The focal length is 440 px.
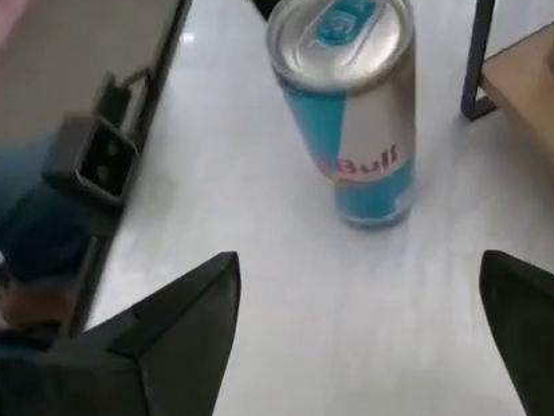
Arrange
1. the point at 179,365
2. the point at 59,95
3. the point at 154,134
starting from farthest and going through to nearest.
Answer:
the point at 59,95 > the point at 154,134 > the point at 179,365

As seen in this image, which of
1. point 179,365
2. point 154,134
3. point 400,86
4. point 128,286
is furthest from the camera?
point 154,134

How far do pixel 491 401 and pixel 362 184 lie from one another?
0.404 feet

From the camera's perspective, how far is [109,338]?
66mm

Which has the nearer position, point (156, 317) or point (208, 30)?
point (156, 317)

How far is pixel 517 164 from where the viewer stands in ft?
0.795

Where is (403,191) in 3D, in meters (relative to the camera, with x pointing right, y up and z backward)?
(0.065, 0.009, -0.216)

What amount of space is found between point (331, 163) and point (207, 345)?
11.7 centimetres

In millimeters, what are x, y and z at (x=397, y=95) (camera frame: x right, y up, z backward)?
(44, 41, -154)

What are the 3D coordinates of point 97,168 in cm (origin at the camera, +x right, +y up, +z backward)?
(-10.7, 2.4, -27.5)

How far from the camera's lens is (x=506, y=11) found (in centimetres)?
28.9

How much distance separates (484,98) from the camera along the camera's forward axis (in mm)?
255

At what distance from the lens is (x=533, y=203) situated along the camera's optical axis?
231 mm

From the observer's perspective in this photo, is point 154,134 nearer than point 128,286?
No

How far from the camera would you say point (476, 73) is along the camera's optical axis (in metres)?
0.223

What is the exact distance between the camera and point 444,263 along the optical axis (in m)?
0.234

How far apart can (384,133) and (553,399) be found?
0.360 ft

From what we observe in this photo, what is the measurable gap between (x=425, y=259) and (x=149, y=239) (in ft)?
0.577

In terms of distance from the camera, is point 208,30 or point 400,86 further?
point 208,30

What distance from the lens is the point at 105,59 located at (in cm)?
153.2

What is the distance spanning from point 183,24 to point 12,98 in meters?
1.480

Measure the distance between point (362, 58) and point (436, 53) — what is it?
177mm

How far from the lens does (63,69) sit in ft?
5.160
